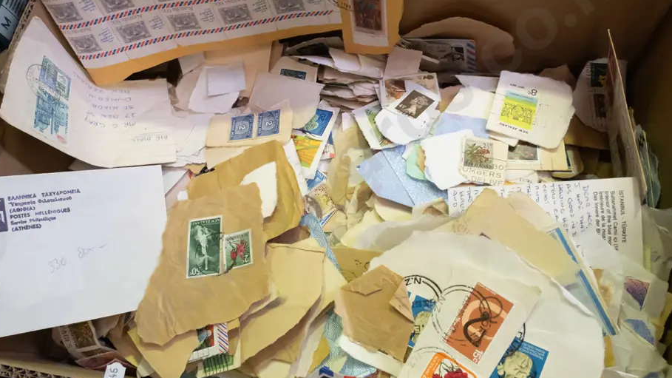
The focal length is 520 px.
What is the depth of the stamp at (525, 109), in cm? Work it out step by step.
Edge pixels: (494, 97), (571, 119)
True size ≈ 5.2 cm
Apparent size = √((571 - 494)² + (119 - 97)²) = 80 px
Depth = focal length × true size / apparent size = 520 × 5.2 / 80 = 33.8 cm
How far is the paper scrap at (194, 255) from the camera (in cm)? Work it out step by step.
Edge pixels: (254, 185), (144, 341)
True size ≈ 13.0 cm
Apparent size = √((254 - 144)² + (341 - 185)²) = 191 px
Depth = focal length × true size / apparent size = 520 × 13.0 / 191 = 35.4 cm
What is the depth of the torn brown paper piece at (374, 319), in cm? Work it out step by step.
Edge pixels: (380, 265), (380, 352)
True size ≈ 5.2 cm
Apparent size = 352 - 265 = 87 px
Depth = focal length × true size / apparent size = 520 × 5.2 / 87 = 31.1 cm
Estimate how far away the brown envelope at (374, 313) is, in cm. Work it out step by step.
Edge pixels: (380, 265), (380, 352)
True size ≈ 5.2 cm
Apparent size = 352 - 265 = 87 px
Depth = focal length × true size / apparent size = 520 × 5.2 / 87 = 31.1 cm
